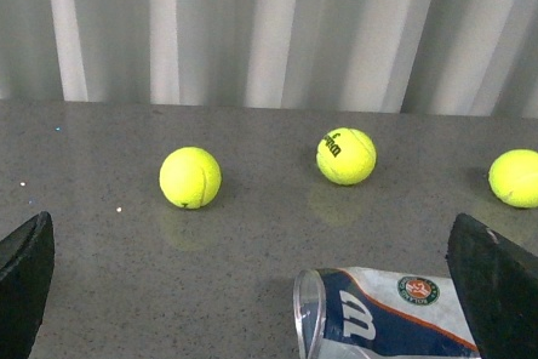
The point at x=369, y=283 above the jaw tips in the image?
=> No.
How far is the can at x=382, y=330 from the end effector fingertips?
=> 277 mm.
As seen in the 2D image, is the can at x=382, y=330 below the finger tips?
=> Yes.
